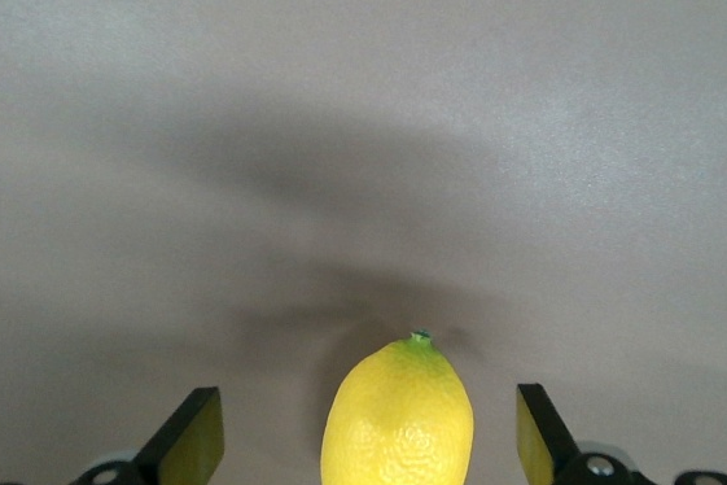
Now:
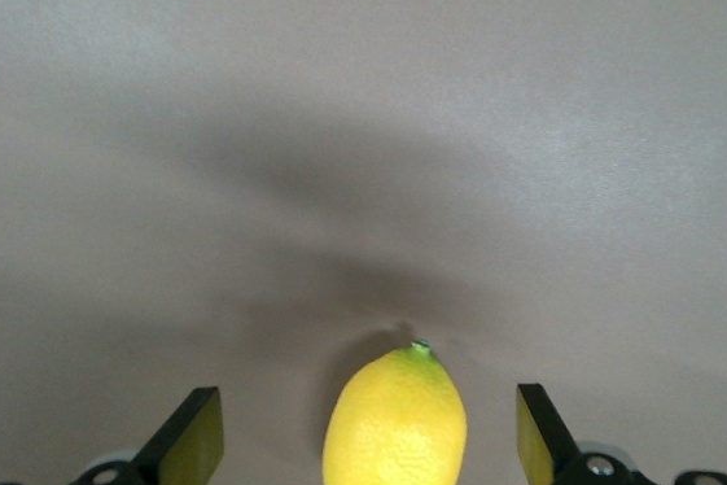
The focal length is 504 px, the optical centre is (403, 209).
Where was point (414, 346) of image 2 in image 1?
[413, 337]
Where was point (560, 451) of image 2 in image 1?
on the gripper
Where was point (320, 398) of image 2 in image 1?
[315, 396]
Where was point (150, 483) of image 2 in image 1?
on the gripper
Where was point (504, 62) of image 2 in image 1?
[500, 25]
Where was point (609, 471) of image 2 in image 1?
on the gripper
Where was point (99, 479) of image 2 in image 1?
on the gripper
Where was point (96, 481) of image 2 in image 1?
on the gripper
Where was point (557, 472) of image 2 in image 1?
on the gripper
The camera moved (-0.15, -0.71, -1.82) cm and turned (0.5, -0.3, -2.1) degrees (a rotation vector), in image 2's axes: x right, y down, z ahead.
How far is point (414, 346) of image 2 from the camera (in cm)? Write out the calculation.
Same point in image 1: (413, 337)
Lens distortion: small
With the camera's turn undone = (413, 337) rotated by (-0.5, 0.3, 2.1) degrees = (411, 342)
Disparity in y = 342 - 346 = -4 px, too small to triangulate
Depth ≈ 22.7 cm
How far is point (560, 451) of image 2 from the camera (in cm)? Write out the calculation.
Same point in image 1: it moves with the camera, so can't triangulate
Depth ≈ 11.3 cm
